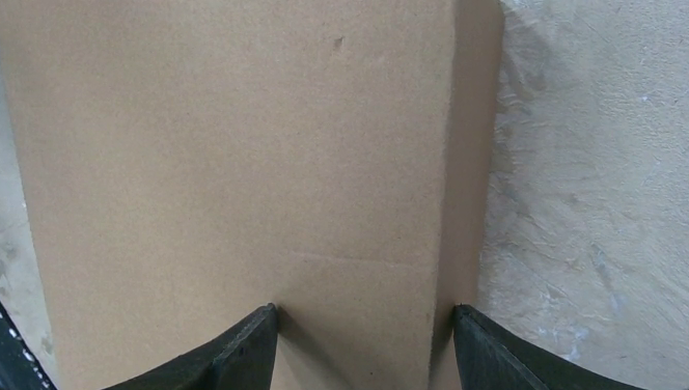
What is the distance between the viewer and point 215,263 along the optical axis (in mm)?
153

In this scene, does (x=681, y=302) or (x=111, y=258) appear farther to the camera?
(x=111, y=258)

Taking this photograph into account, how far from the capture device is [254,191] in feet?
0.458

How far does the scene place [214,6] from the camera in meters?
0.133

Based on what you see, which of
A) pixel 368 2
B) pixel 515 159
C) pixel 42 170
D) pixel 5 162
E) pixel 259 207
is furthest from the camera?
pixel 5 162

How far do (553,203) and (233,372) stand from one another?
12.2cm

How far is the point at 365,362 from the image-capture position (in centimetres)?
13.2

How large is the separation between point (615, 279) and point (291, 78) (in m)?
0.130

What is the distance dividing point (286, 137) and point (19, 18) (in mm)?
119

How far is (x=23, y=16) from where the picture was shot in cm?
17.1

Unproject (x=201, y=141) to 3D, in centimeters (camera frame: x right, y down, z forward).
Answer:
(-4.5, -1.7, 14.6)

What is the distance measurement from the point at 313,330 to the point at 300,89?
72 mm

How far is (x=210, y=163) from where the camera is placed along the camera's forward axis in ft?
0.479

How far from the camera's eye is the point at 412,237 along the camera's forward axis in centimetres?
11.8

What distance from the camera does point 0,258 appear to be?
0.339 meters

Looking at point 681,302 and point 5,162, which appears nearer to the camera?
point 681,302

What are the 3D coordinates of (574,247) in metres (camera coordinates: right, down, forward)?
(0.083, 0.019, 0.157)

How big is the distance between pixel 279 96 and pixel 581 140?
101 millimetres

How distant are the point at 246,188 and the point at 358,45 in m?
0.056

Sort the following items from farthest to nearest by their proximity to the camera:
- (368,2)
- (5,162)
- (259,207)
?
1. (5,162)
2. (259,207)
3. (368,2)

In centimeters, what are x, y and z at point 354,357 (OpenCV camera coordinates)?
(0.3, 4.9, 13.4)

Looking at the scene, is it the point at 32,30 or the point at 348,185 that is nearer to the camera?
the point at 348,185

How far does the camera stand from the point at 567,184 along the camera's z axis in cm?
15.4
